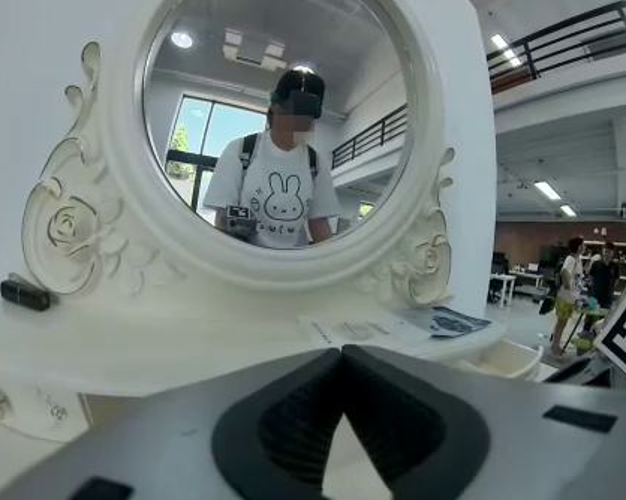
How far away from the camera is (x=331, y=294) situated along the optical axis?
314mm

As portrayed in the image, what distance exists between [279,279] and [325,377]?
191mm

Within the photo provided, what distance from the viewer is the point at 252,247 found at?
10.65 inches

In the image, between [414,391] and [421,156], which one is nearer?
[414,391]

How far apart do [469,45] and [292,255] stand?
87.7cm

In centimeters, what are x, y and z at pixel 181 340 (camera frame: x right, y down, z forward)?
(-14.9, 10.3, 23.6)

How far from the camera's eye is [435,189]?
35.8cm

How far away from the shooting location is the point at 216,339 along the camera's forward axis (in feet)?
0.809

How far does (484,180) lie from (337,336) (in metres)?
0.596

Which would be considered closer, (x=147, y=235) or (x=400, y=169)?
(x=147, y=235)

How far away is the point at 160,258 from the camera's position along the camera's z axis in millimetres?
239

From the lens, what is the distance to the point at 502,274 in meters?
4.460

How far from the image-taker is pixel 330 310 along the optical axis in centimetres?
31.6

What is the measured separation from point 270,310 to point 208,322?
0.077 m

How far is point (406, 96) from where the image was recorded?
0.354 meters

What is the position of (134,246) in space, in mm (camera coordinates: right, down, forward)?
(-203, -1, 227)

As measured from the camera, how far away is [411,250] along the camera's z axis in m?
0.350

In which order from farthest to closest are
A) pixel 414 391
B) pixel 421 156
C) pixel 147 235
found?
pixel 421 156 > pixel 147 235 > pixel 414 391

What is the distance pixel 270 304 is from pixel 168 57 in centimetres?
36.1

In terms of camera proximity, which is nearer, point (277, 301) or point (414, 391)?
point (414, 391)

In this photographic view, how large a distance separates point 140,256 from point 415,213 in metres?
0.385

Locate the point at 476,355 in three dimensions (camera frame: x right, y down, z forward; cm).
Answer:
(24.5, 16.9, 27.8)

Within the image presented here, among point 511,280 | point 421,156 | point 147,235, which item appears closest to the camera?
point 147,235
